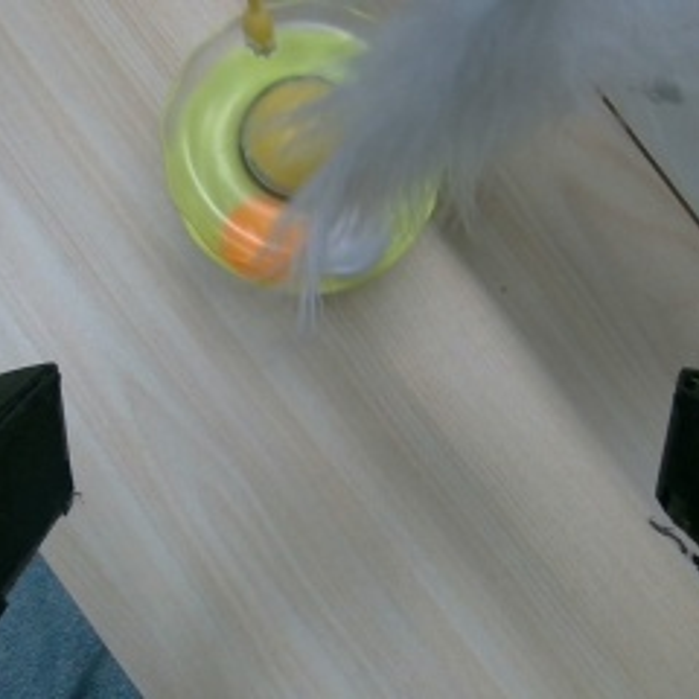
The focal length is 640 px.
The real width of the orange bead seen at x=260, y=249 is roughly 24 millimeters.
Along the camera's viewing axis, the orange bead seen at x=260, y=249 is 188 millimeters out.
